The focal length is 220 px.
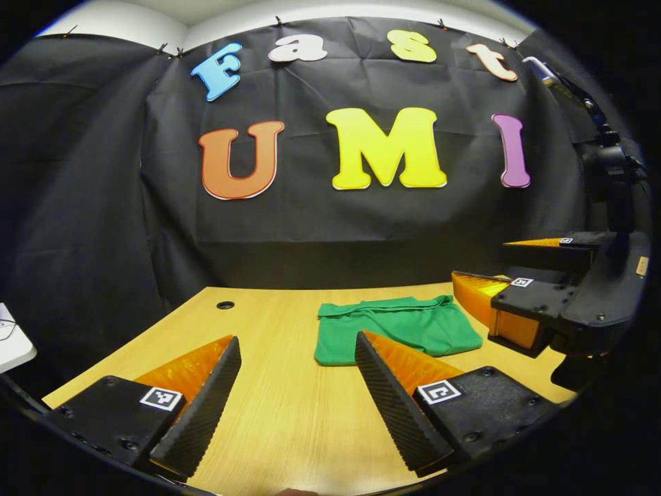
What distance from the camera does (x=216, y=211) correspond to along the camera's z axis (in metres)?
0.611

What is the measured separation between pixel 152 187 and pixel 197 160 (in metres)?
0.192

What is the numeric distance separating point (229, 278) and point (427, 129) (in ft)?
2.858

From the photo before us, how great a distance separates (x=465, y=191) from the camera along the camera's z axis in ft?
2.023

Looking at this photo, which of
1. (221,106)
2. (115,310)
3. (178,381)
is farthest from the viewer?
(221,106)

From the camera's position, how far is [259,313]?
1.811ft

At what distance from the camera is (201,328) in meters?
0.452

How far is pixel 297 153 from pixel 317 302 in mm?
505

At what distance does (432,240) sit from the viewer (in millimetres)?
636

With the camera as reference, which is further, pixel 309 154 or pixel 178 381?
pixel 309 154

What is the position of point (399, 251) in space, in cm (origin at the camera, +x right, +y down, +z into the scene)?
(20.8, 1.0, 64.4)

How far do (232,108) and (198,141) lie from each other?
18.2 centimetres

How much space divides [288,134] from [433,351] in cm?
75.2

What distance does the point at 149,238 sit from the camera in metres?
0.573

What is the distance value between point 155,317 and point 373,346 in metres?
0.831

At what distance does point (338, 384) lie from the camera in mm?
298

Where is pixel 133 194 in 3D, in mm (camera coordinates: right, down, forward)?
(-654, -217, 503)

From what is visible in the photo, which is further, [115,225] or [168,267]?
[168,267]

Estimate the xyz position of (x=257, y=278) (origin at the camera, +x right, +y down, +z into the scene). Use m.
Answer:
(-0.224, 0.109, 0.651)

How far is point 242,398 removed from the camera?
0.817 feet

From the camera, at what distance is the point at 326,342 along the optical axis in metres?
0.433

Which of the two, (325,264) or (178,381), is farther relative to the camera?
(325,264)

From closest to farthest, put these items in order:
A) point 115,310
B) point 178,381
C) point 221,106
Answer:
point 178,381, point 115,310, point 221,106
